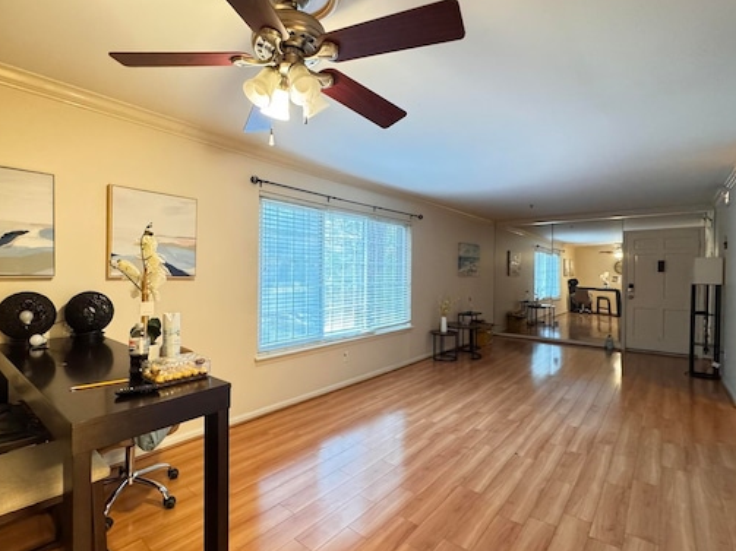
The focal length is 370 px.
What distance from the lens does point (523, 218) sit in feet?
24.8

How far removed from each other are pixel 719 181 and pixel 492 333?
409 centimetres

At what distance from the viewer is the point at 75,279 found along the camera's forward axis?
2087mm

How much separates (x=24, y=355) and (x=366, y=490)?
6.60 feet

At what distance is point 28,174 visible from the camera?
1885mm

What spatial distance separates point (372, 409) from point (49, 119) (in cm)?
334

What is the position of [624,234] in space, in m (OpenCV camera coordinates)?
(4.32, -0.70, 6.83)

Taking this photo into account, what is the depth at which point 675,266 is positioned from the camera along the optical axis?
6455mm

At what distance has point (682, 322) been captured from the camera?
6.36 metres

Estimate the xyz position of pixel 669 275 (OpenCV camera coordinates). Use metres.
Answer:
(4.78, 0.01, 6.49)

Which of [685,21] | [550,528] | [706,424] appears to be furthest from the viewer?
[706,424]

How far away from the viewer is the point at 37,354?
1.68m

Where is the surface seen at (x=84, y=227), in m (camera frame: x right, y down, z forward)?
(-1.80, -0.30, 2.12)

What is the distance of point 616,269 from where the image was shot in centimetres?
777

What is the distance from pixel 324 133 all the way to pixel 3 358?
241 centimetres

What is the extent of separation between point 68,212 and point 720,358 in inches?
282

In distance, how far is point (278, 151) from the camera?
126 inches

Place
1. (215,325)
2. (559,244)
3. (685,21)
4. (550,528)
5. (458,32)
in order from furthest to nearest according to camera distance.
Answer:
(559,244), (215,325), (550,528), (685,21), (458,32)

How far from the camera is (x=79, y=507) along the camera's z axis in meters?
0.95

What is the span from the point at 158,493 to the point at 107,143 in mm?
2231

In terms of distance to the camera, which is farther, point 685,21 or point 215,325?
point 215,325

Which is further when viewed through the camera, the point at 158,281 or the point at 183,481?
the point at 183,481
